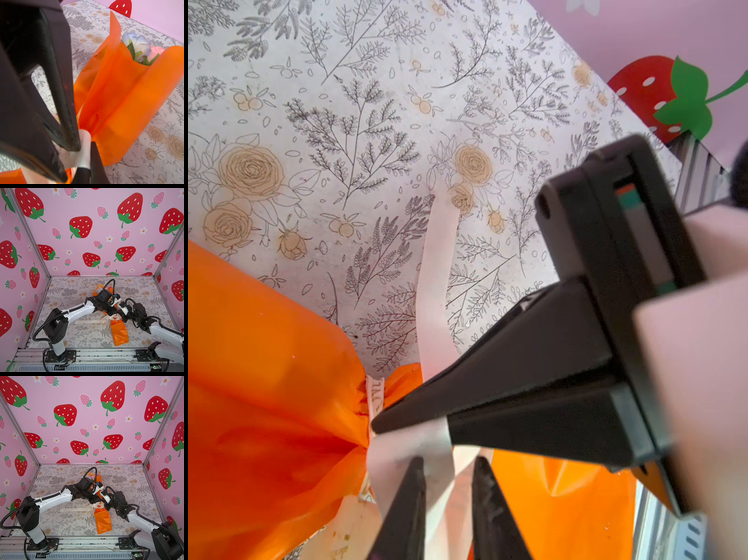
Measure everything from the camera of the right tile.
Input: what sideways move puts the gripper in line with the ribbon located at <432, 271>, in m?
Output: Left: 0.011 m
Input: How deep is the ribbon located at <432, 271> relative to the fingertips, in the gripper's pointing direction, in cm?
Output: About 17.6 cm
